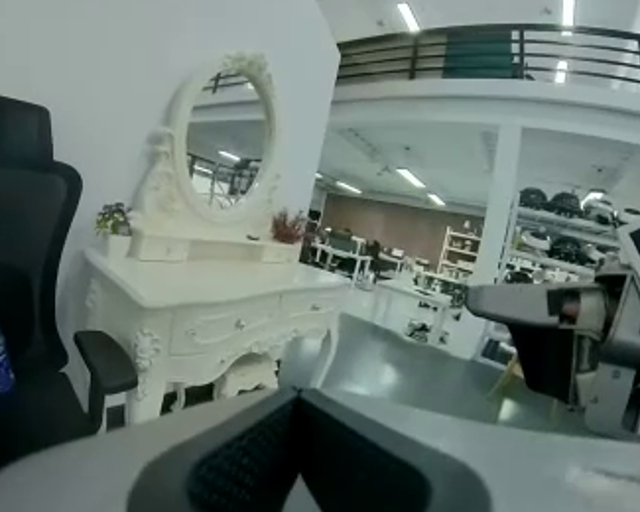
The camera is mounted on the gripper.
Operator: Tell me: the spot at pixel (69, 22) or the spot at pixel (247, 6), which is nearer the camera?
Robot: the spot at pixel (69, 22)
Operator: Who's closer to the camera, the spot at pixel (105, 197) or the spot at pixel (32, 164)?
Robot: the spot at pixel (32, 164)
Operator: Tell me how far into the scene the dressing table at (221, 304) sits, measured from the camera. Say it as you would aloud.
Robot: twenty-eight inches
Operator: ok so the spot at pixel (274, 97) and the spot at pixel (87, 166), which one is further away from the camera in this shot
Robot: the spot at pixel (274, 97)
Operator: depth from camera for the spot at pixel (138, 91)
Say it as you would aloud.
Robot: thirty-one inches
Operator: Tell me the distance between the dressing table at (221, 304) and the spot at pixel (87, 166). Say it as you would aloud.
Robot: twenty-four inches
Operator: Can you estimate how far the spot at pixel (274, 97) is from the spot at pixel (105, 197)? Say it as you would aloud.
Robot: thirty-two inches
